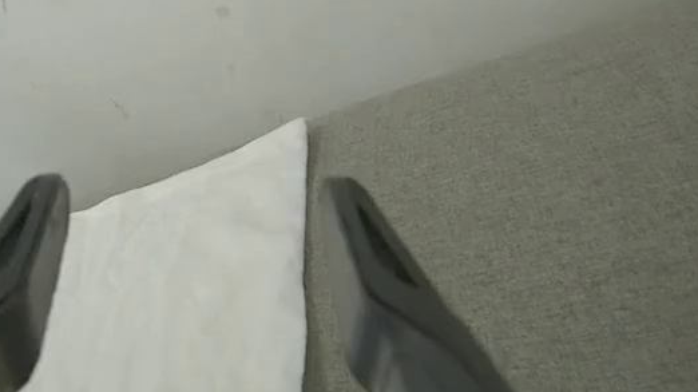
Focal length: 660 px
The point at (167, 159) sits 578 mm from the camera.
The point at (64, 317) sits 342 mm from the camera.
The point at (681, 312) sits 241 mm from the camera.
